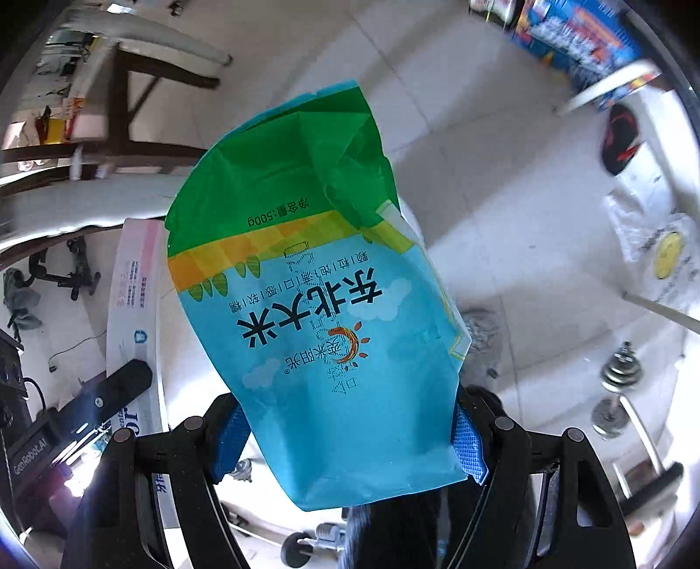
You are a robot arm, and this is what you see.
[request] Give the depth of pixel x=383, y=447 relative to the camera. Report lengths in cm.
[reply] Approx. 9 centimetres.
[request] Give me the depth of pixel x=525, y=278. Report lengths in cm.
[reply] Approx. 50 centimetres.
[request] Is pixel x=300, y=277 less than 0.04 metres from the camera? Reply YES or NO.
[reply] NO.
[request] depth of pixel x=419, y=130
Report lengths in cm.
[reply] Approx. 49 centimetres.
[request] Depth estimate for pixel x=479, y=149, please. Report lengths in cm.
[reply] Approx. 46 centimetres.
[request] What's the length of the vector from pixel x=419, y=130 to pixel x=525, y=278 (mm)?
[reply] Approx. 399 millimetres.
